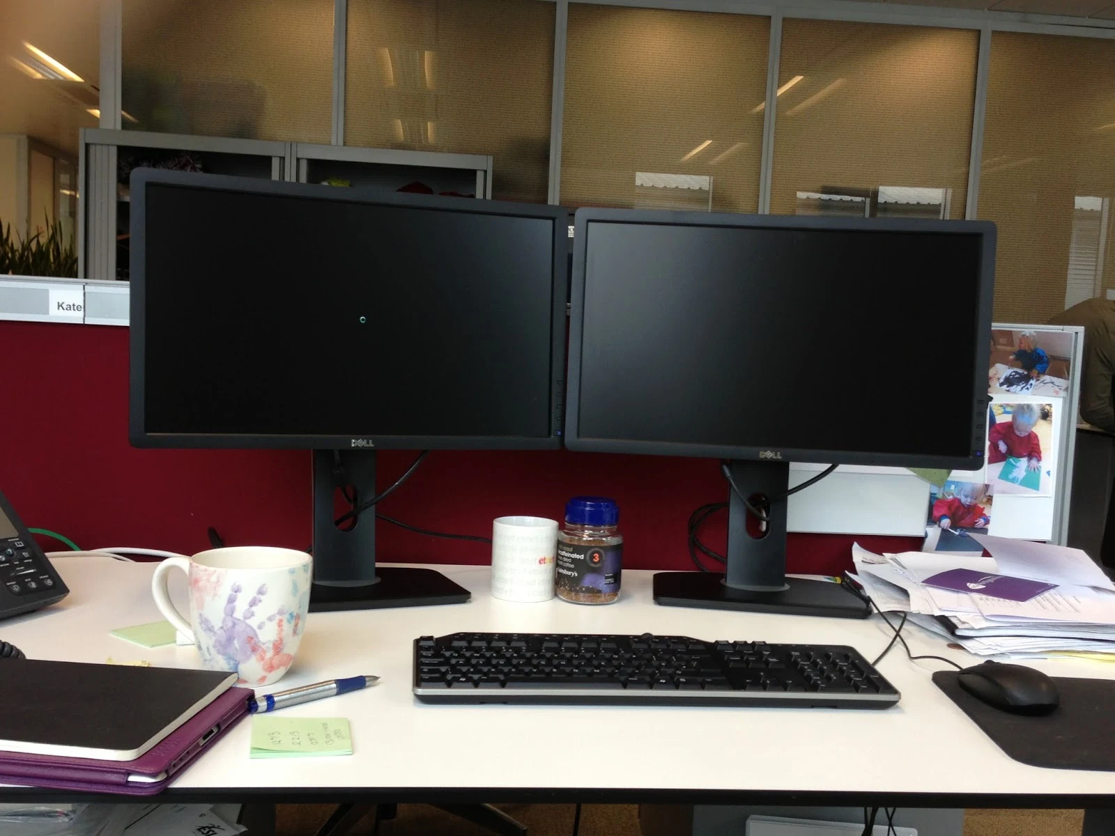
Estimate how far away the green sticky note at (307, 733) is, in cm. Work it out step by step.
Edge pixels: (250, 736), (351, 736)
Physical size ~ 7.6 cm
Apparent size = 351 - 250 = 101 px
Focal length ~ 850 px
Depth = focal length * physical size / apparent size = 850 * 7.6 / 101 = 64.0 cm
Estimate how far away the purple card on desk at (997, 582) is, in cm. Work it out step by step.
Edge pixels: (922, 582), (1055, 586)
Physical size ~ 16.5 cm
Apparent size = sqrt((1055 - 922)**2 + (586 - 582)**2) = 133 px
Depth = focal length * physical size / apparent size = 850 * 16.5 / 133 = 105.5 cm
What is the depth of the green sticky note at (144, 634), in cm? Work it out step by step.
Edge pixels: (112, 635), (170, 624)
Physical size ~ 6.0 cm
Apparent size = sqrt((170 - 112)**2 + (635 - 624)**2) = 59 px
Depth = focal length * physical size / apparent size = 850 * 6.0 / 59 = 86.4 cm
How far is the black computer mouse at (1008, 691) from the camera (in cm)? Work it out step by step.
Edge pixels: (956, 679), (1059, 696)
Physical size ~ 9.3 cm
Apparent size = sqrt((1059 - 956)**2 + (696 - 679)**2) = 104 px
Depth = focal length * physical size / apparent size = 850 * 9.3 / 104 = 76.0 cm
